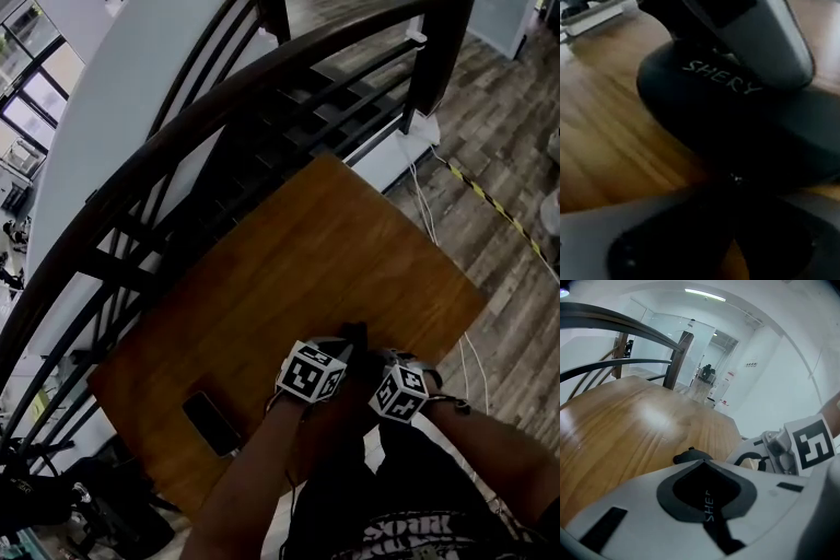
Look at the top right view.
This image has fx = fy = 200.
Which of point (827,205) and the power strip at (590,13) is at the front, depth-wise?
point (827,205)
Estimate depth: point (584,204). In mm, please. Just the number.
133
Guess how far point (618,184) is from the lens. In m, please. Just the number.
0.139
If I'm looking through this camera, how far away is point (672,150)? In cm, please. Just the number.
14.8
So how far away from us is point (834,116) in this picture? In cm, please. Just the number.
9.1
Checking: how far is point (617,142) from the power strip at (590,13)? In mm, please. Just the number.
250
